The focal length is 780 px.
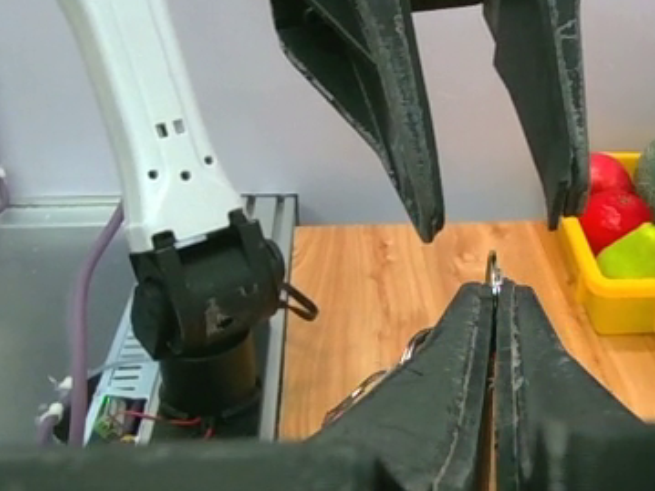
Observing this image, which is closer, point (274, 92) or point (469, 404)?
point (469, 404)

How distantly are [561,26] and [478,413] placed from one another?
10.0 centimetres

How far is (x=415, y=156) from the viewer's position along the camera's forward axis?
0.159 meters

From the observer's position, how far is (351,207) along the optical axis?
865 millimetres

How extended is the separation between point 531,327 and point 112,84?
0.413 meters

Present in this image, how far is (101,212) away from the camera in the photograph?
2.751 ft

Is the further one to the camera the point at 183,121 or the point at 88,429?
the point at 88,429

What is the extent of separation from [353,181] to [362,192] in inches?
0.64

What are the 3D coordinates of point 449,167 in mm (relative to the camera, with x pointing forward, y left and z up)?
(829, -132, 84)

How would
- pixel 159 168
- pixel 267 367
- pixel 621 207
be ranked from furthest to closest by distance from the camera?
pixel 621 207
pixel 267 367
pixel 159 168

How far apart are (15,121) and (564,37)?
2.439 ft

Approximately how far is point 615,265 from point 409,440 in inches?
23.46

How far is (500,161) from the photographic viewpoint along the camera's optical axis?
2.700ft

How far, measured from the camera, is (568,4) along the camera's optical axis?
0.509 ft

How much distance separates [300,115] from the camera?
0.812 meters

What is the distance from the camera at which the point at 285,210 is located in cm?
83.7

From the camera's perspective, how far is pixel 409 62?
15.5 centimetres

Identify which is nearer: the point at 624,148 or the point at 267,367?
the point at 267,367

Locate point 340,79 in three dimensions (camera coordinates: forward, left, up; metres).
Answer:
(0.195, -0.004, 0.041)

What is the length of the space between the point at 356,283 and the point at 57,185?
330mm

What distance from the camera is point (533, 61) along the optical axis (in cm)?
16.7

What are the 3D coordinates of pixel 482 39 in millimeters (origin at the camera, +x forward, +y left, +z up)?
(760, -155, 206)

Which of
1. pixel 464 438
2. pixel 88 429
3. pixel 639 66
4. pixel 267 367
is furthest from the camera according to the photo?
pixel 639 66
